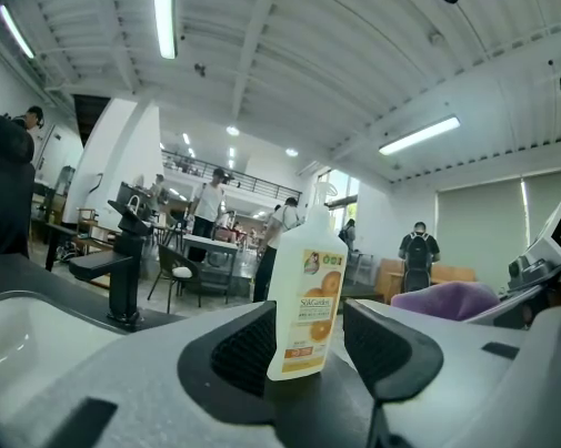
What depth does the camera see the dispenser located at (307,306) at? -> Estimated at 20.5 centimetres.
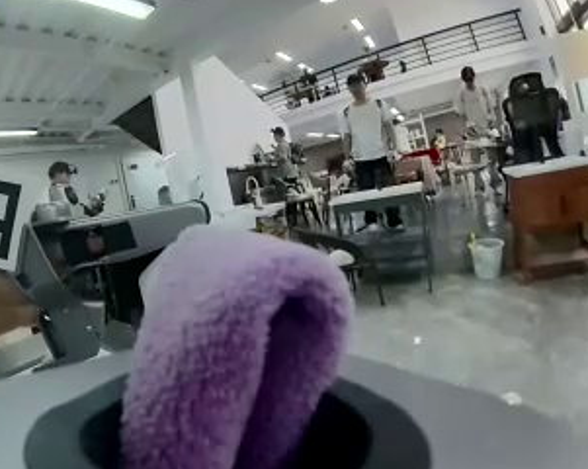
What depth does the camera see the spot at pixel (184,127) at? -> Estimated at 393.0 centimetres.
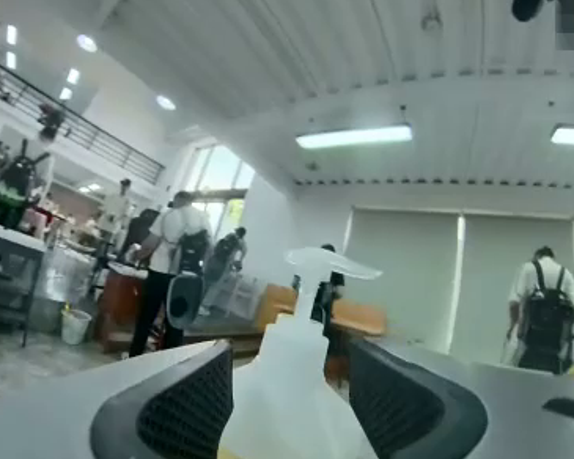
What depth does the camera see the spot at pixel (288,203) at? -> Estimated at 468.2 centimetres.
